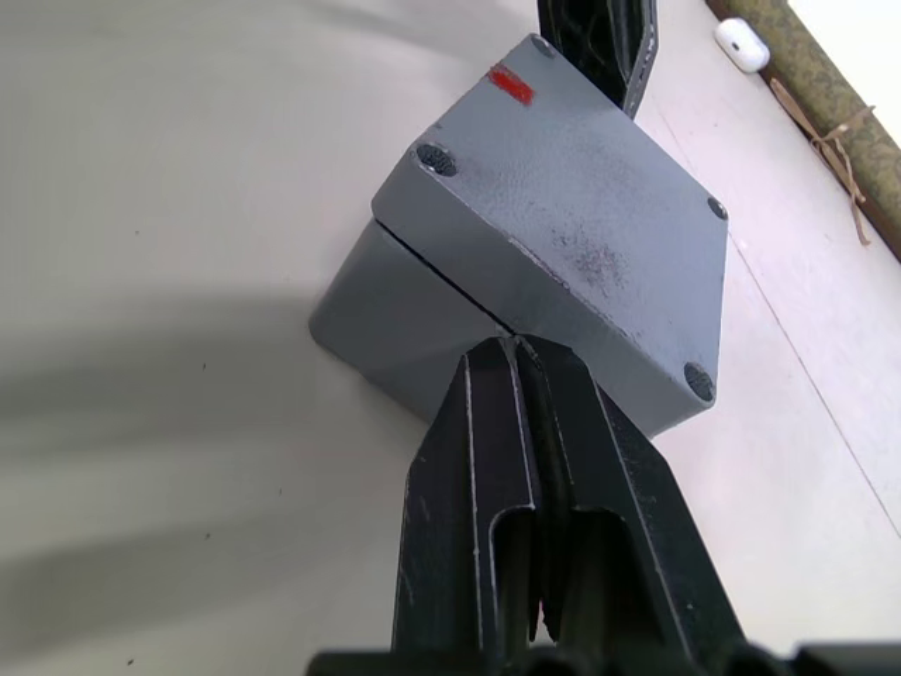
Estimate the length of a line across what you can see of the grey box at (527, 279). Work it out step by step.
Physical size ≈ 7.1 cm
Edges: (400, 162), (679, 420)
Apparent size = √((679 − 400)² + (420 − 162)²) = 380 px
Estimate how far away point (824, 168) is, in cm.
47.2
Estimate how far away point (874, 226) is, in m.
0.472
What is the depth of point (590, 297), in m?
0.101
